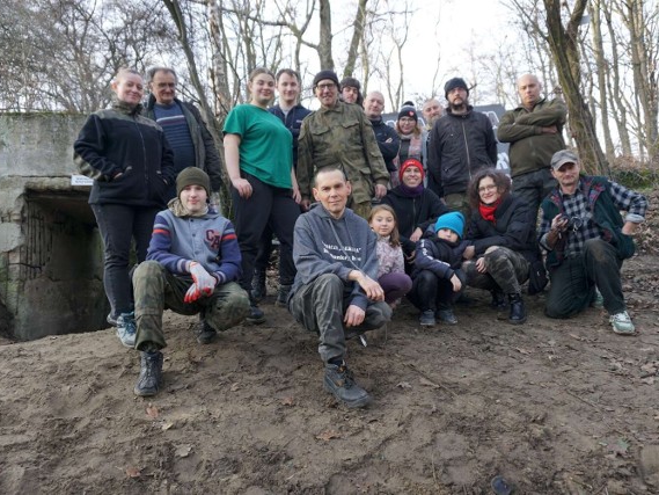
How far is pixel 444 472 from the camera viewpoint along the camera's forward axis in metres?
2.58

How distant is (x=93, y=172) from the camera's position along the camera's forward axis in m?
3.75

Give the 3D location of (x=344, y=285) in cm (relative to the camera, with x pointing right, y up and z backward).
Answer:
(10, -25, -333)

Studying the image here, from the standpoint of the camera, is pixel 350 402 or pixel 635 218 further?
pixel 635 218

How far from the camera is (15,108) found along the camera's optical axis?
37.2 ft

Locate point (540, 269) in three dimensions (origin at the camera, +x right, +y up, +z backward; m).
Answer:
(1.99, -0.21, -4.82)

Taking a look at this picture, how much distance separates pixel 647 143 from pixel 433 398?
584 inches

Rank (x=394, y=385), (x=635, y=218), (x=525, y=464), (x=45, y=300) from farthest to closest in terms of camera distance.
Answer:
(x=45, y=300) > (x=635, y=218) > (x=394, y=385) > (x=525, y=464)

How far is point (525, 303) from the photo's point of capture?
507 centimetres

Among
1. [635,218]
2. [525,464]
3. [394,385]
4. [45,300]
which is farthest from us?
[45,300]

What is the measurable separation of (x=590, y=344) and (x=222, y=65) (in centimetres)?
679

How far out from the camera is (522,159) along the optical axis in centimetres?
522

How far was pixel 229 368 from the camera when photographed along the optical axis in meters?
3.54

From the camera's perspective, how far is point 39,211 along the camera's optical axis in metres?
6.88

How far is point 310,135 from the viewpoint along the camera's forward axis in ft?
15.4

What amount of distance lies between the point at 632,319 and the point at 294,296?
3.17 m

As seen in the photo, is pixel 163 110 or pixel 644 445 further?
pixel 163 110

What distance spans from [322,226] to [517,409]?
170 centimetres

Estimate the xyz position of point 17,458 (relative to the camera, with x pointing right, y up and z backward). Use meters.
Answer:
(-1.63, -1.10, -2.67)

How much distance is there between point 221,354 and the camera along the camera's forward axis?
3.72 m

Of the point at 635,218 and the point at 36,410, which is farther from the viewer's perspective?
the point at 635,218

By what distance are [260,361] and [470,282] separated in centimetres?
206

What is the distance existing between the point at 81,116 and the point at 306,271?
16.1 ft
